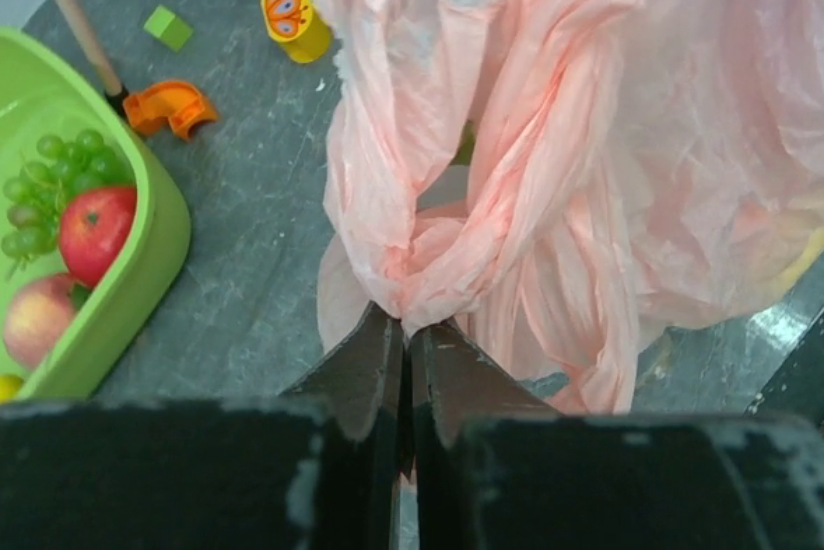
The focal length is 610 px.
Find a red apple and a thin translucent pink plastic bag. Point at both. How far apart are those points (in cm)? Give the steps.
Red apple: pixel (97, 216), depth ≈ 39.0 cm
Thin translucent pink plastic bag: pixel (542, 34), depth ≈ 11.8 cm
Offset in the image plane ≈ 23.4 cm
Depth offset = 39.0 − 11.8 = 27.2 cm
Total distance = √(offset in the image plane² + depth offset²) = √(23.4² + 27.2²) = 35.9 cm
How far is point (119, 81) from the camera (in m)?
0.50
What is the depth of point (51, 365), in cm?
36.0
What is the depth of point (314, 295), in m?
0.41
